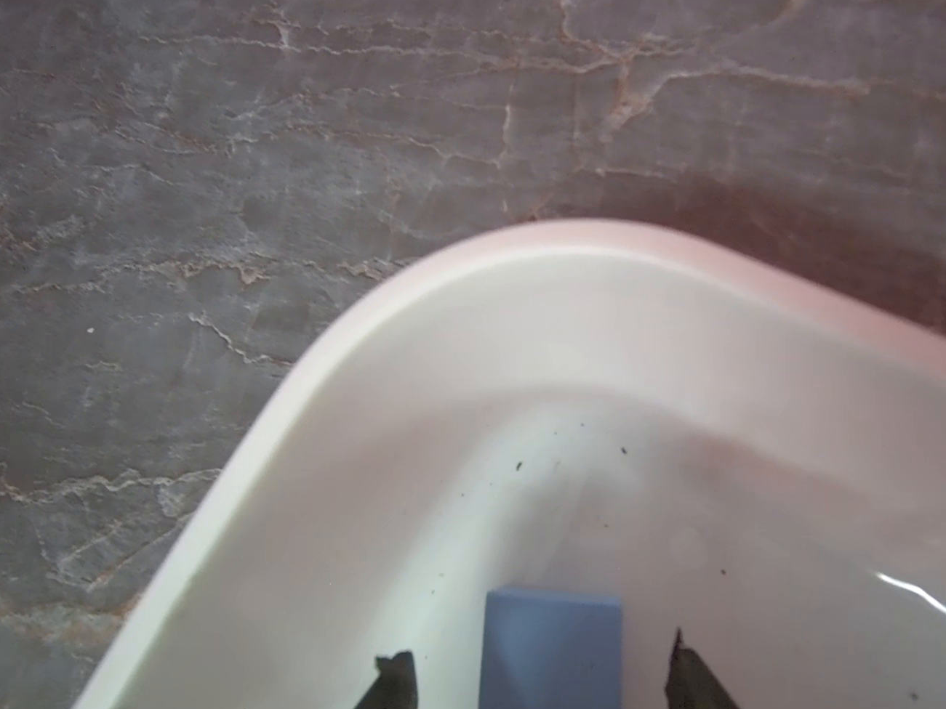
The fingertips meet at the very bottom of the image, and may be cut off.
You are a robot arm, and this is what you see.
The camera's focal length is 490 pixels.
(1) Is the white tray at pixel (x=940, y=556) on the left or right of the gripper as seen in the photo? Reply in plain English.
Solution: Right.
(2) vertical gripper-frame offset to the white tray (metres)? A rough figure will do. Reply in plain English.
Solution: Estimate: 0.02 m up.
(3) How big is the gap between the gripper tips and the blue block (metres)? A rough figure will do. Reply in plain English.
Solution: The fingertips are 0.01 m from the blue block.
